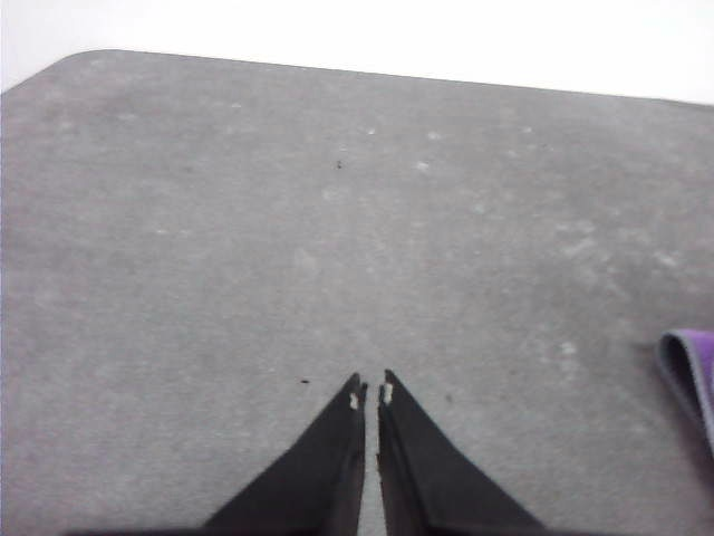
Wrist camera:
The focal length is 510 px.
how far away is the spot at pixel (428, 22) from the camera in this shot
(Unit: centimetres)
64.6
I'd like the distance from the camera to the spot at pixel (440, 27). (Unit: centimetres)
65.0
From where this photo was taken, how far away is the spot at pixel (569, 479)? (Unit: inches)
9.0
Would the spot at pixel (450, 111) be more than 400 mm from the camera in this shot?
yes
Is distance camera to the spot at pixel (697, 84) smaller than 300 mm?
no
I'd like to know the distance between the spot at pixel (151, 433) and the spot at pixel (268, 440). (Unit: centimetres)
5.1
